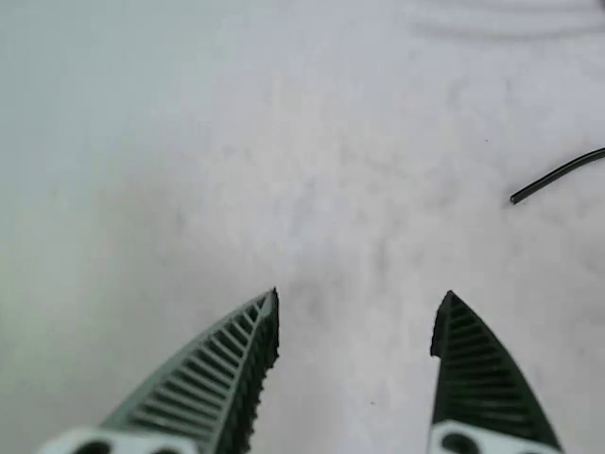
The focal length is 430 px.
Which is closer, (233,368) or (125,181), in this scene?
(233,368)

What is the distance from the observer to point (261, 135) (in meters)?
0.184

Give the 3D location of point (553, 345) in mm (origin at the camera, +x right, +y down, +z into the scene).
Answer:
(89, 42, 147)

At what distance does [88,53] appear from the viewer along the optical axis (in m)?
0.208

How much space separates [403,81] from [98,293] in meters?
0.152

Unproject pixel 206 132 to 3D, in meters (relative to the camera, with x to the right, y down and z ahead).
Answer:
(-0.038, -0.039, 0.188)

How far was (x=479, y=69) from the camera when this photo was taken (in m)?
0.177

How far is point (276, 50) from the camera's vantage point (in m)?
0.193

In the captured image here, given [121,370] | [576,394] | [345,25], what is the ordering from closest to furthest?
[576,394] → [121,370] → [345,25]

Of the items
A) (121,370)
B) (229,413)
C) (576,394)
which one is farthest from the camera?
(121,370)

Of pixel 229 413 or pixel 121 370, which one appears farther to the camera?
pixel 121 370

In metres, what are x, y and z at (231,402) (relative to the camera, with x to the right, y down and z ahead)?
(-0.012, 0.036, 0.086)

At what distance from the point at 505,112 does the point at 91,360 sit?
0.189 m

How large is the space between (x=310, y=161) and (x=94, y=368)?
0.117 m

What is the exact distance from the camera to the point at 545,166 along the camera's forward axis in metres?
0.163

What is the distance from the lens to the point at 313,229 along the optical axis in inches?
6.66

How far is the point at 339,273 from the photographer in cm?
16.3

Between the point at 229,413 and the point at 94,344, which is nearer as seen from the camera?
the point at 229,413

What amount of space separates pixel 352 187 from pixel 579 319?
92 mm

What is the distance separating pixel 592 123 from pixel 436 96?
5.9cm

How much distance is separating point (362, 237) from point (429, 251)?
0.025 meters

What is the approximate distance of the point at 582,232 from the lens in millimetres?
155

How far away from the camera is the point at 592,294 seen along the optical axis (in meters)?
0.149
